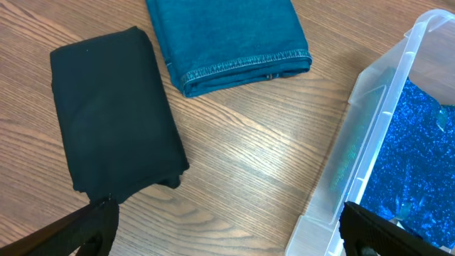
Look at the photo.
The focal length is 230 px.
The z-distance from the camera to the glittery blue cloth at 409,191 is 37 centimeters.
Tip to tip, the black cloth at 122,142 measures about 22 centimeters.
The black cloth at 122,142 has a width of 15 centimeters.
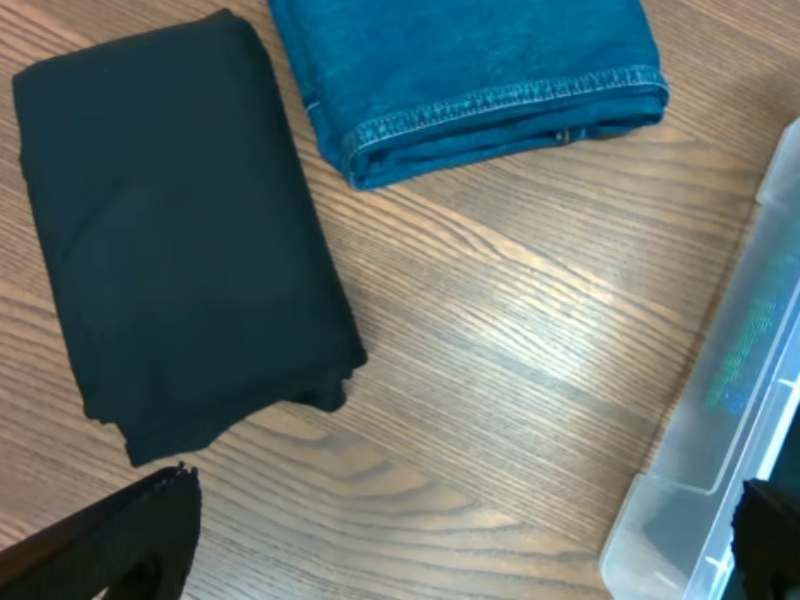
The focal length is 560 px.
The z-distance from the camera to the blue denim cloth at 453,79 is 31 centimeters.
